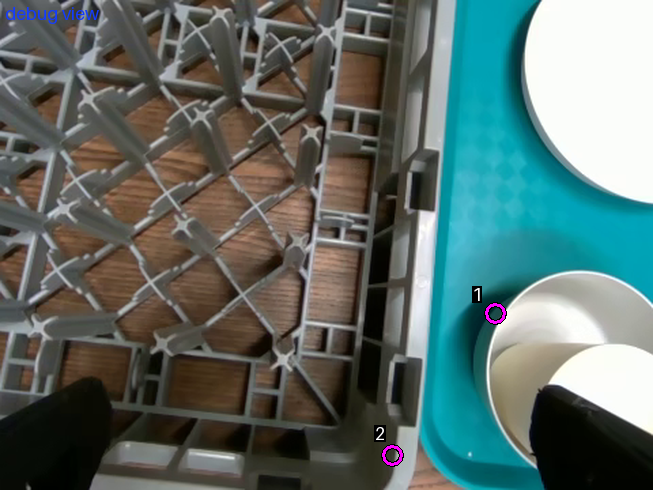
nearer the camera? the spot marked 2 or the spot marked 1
spot marked 2
